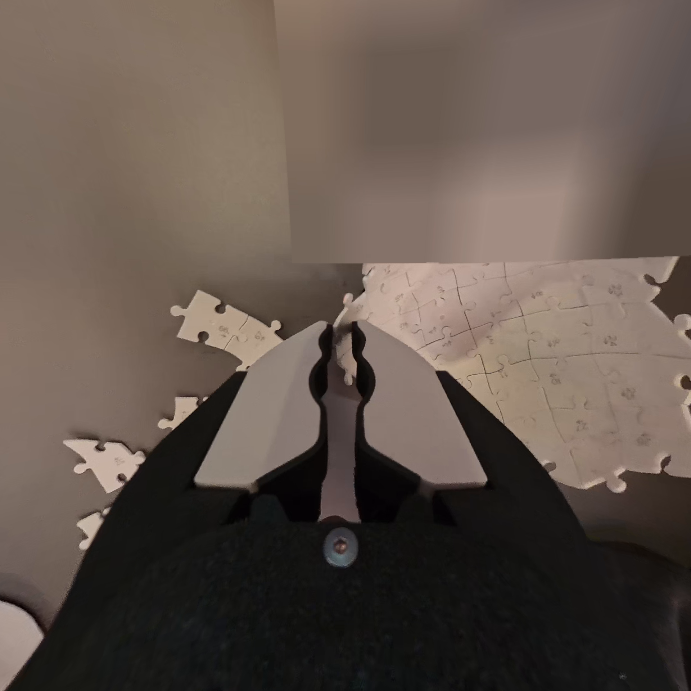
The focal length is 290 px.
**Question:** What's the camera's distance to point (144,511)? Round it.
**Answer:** 0.06 m

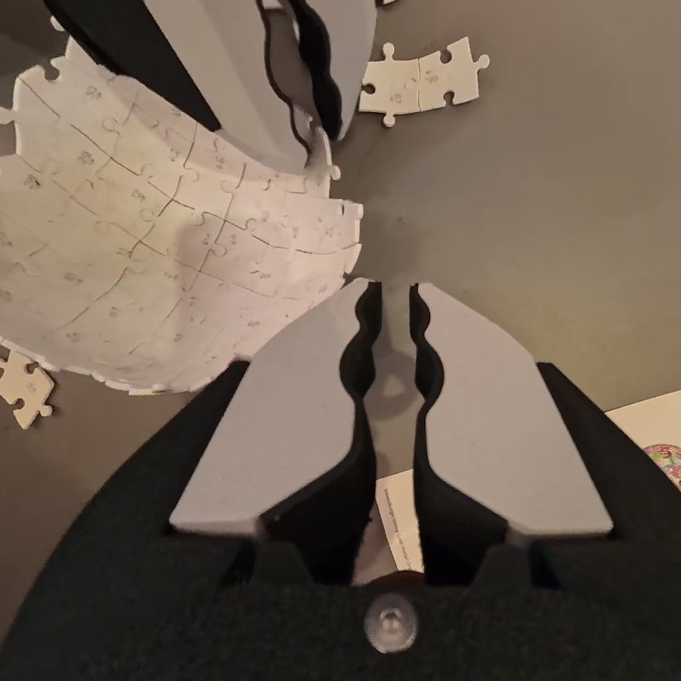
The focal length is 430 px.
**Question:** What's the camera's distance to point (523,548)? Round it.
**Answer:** 0.06 m

